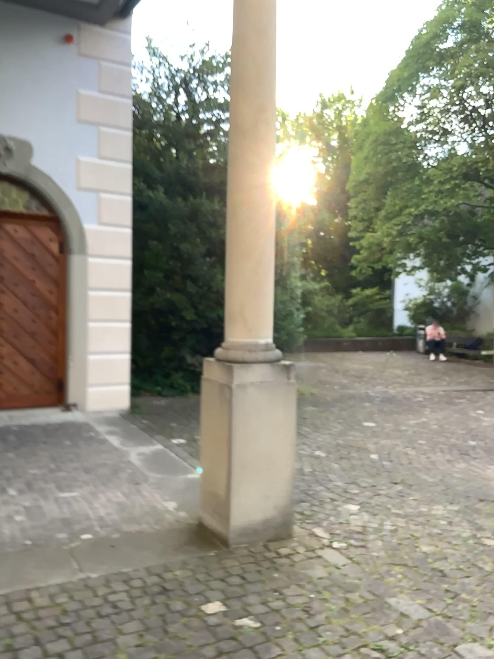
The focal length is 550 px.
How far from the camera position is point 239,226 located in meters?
3.03

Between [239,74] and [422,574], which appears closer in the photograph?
[422,574]

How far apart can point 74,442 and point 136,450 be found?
546mm

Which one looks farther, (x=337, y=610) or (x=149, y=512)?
(x=149, y=512)

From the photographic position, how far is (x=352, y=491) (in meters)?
4.03

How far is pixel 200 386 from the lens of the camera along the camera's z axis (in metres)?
3.15

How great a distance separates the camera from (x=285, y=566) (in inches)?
109

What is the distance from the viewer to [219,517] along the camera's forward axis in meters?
3.04

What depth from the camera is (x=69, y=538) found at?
2926 mm

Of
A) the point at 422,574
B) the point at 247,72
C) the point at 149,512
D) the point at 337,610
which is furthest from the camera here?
the point at 149,512

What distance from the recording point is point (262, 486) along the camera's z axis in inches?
121

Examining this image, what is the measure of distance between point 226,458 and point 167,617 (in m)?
0.90

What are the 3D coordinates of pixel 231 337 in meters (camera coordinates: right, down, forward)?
(-0.08, 0.08, 3.10)

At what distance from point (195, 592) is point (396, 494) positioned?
2069mm

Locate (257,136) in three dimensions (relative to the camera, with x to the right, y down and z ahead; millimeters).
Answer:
(62, -1006, 3004)

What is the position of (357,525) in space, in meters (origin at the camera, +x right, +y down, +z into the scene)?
(0.68, 1.24, 3.39)

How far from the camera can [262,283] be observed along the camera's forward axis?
3.07 meters

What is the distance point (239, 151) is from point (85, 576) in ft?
7.43

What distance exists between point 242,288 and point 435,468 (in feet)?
9.15

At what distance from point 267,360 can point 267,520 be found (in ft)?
2.95

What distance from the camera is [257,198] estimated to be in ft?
9.91

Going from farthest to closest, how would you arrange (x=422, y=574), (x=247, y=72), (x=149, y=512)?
(x=149, y=512) > (x=247, y=72) > (x=422, y=574)
